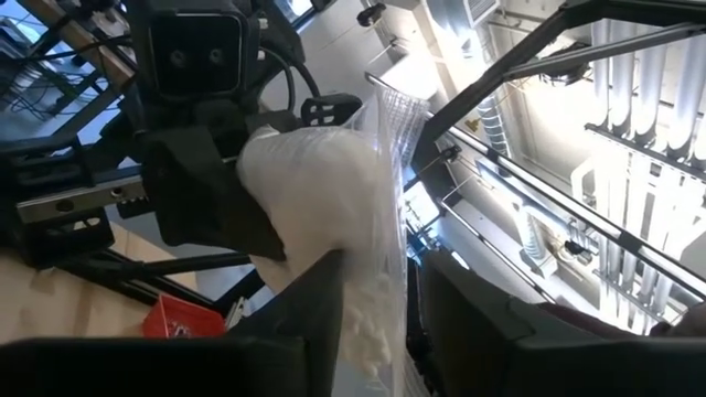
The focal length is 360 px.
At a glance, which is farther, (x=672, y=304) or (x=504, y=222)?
(x=504, y=222)

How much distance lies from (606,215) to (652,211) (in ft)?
1.170

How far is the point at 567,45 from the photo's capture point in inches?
97.34

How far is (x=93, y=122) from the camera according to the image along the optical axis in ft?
4.995

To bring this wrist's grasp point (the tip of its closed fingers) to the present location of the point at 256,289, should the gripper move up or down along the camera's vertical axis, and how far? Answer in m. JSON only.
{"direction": "down", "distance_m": 0.166}

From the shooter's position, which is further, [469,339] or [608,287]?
[608,287]

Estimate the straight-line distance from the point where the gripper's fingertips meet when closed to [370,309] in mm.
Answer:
20

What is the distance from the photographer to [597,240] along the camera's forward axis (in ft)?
11.182

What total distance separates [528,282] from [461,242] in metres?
1.001

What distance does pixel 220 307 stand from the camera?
0.744 m

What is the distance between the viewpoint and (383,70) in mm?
4963

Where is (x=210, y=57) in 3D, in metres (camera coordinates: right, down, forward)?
(-0.075, -0.075, 0.184)

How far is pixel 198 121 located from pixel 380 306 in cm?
13.7

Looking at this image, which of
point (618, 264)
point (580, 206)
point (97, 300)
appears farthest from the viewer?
point (618, 264)

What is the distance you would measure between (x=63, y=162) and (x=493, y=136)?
3.910m

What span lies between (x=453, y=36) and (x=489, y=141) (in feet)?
3.745

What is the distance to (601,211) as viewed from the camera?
8.818 ft

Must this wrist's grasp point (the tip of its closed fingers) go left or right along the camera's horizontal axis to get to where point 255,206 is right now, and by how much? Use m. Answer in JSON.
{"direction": "left", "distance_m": 0.050}

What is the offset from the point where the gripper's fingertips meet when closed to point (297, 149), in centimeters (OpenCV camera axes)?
(-3.0, -3.7, 1.4)

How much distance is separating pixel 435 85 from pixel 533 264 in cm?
267.4

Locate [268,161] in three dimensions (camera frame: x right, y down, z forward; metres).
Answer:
(-0.032, -0.015, 0.133)

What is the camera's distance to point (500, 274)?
15.835 ft

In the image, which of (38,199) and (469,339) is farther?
(38,199)

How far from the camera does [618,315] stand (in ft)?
12.216

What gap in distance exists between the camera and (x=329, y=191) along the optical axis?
0.378 ft

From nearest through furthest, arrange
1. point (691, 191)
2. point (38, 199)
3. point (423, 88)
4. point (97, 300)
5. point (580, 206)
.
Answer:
point (38, 199) < point (97, 300) < point (691, 191) < point (580, 206) < point (423, 88)

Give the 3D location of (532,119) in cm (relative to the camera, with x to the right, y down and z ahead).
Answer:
(169.8, -79.0, 341.1)
